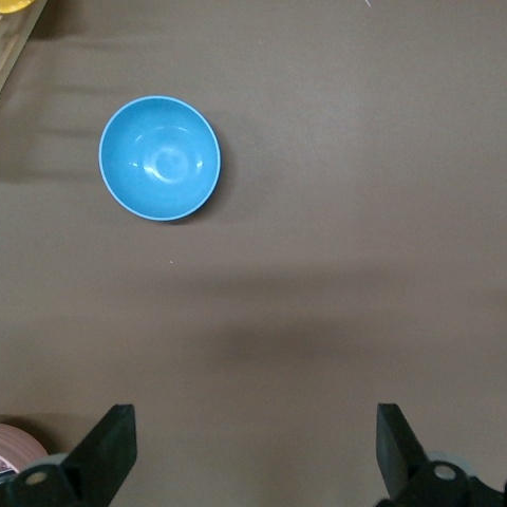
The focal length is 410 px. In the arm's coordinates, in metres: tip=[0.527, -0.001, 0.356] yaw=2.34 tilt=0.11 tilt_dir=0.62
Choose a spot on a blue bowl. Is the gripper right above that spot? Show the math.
Blue bowl: at (158, 147)
Where the gripper would land: (280, 250)
Offset right in the picture ~ -0.140 m
Offset up in the picture ~ 0.129 m
Picture right, in the arm's axes = (cos(yaw), sin(yaw)) = (cos(2.34), sin(2.34)) = (-0.696, 0.718)
Picture up, in the arm's axes = (-sin(yaw), cos(yaw)) = (-0.718, -0.696)
Move = offset right * picture right + offset up * picture up = -0.140 * (-0.696, 0.718) + 0.129 * (-0.718, -0.696) = (0.005, -0.190) m
New position = tip + move = (0.527, -0.001) + (0.005, -0.190) = (0.532, -0.191) m
Length of the move = sqrt(0.005**2 + (-0.190)**2) = 0.190 m
Lined up (within 0.02 m)? 0.190 >= 0.02, so no
